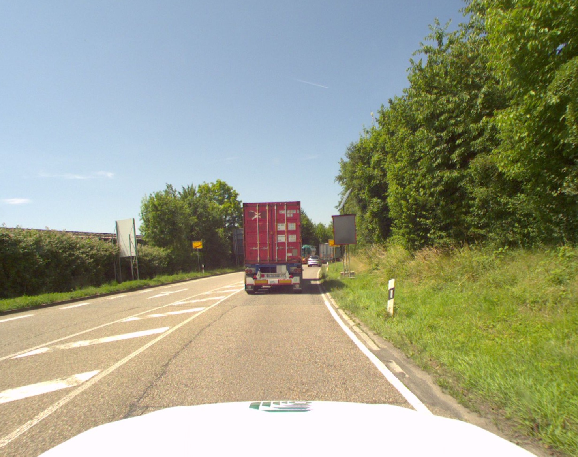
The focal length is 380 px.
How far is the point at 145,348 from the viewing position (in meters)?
6.26

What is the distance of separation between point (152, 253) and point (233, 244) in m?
30.1

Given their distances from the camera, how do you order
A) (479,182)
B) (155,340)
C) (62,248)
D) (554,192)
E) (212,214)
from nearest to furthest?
(155,340)
(554,192)
(479,182)
(62,248)
(212,214)

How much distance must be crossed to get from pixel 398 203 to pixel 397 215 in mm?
889

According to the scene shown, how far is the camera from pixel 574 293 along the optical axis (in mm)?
6510

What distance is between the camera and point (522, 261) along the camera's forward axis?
367 inches

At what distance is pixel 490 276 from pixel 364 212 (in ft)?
59.7

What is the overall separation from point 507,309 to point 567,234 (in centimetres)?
240

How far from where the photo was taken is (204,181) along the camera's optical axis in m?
58.9

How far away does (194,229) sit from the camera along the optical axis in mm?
46063

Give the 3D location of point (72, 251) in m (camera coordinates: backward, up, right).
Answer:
(-18.88, -1.16, -10.98)

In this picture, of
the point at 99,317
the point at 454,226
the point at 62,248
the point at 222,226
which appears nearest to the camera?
the point at 99,317

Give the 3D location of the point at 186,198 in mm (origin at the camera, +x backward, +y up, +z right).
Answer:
(-44157, 3311, -11919)

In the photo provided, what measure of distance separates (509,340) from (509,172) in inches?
206

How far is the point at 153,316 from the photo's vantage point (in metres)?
10.0

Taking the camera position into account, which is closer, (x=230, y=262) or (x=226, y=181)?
(x=230, y=262)

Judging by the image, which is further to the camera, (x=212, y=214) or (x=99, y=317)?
(x=212, y=214)

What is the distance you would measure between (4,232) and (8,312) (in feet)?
16.4

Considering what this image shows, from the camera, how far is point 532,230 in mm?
10041

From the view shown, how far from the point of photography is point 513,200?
1019 centimetres

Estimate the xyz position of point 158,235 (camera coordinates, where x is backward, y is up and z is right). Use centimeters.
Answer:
(-3352, -64, -1166)

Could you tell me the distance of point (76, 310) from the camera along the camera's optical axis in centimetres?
1156

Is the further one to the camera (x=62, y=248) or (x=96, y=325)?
(x=62, y=248)
